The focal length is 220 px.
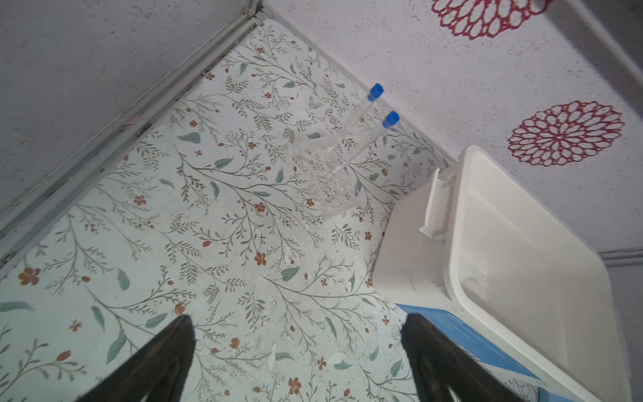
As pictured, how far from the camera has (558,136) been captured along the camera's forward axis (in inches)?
20.04

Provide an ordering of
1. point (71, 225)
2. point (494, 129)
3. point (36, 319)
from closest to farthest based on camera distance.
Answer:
1. point (36, 319)
2. point (71, 225)
3. point (494, 129)

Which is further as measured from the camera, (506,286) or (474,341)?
(506,286)

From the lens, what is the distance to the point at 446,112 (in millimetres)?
568

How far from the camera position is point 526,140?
1.772 ft

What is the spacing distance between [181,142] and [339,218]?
0.939 ft

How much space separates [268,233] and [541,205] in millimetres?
437

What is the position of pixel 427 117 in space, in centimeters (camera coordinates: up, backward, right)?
(20.4, -59.6, 33.4)

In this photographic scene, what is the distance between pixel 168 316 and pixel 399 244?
34.0cm

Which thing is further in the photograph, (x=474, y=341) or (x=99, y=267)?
(x=474, y=341)

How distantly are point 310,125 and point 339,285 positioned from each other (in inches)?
11.45

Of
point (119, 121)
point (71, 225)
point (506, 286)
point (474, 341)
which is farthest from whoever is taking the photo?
point (506, 286)

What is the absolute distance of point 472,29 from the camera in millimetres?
433

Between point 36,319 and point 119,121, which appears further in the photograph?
point 119,121

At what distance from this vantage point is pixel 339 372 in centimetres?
32.9

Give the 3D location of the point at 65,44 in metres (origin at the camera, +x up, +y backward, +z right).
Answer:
(0.163, -0.249, -0.263)

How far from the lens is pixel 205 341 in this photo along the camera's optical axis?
282mm

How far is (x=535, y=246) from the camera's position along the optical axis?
1.357 feet

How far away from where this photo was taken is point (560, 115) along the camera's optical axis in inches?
18.77

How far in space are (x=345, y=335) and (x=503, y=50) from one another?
1.898ft

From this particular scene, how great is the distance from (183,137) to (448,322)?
47.2 centimetres

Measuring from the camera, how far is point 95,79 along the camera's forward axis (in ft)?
1.00

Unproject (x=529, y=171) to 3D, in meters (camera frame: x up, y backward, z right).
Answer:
(0.069, -0.593, 0.602)
